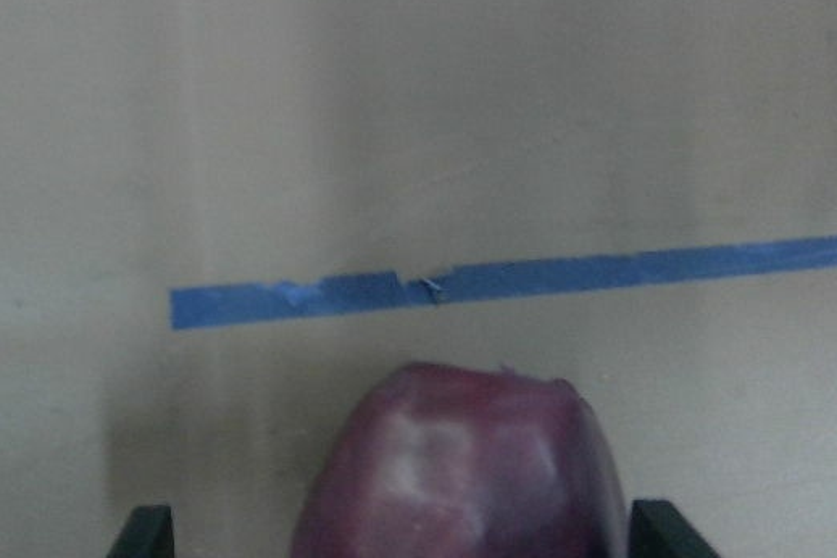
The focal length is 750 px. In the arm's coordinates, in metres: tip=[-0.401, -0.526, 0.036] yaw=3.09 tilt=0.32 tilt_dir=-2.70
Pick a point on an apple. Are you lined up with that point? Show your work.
Apple: pixel (463, 507)
Going straight down, the gripper lands at: (396, 519)
Offset right in the image ≈ 0.012 m
Offset up in the image ≈ 0.005 m
Image right, in the arm's axes = (cos(yaw), sin(yaw)) = (cos(3.09), sin(3.09)) = (-0.999, 0.052)
Image up, in the arm's axes = (-sin(yaw), cos(yaw)) = (-0.052, -0.999)
Move = offset right × image right + offset up × image up = 0.012 × (-0.999, 0.052) + 0.005 × (-0.052, -0.999) = (-0.012, -0.004) m
New position = tip + move = (-0.401, -0.526) + (-0.012, -0.004) = (-0.413, -0.530) m
Length of the move = √((-0.012)² + (-0.004)²) = 0.013 m
Lined up (within 0.02 m)? 0.013 < 0.02, so yes
